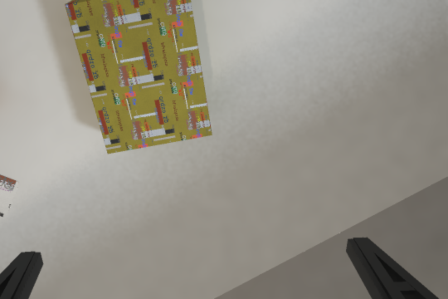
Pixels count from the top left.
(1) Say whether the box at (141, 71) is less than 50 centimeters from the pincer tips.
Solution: yes
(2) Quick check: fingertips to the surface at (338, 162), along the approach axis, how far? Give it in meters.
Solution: 0.323 meters
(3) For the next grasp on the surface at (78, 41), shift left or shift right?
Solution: left
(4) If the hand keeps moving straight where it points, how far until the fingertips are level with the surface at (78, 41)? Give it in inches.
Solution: 10.5 inches
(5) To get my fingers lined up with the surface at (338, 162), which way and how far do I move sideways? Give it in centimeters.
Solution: 18.0 centimeters right
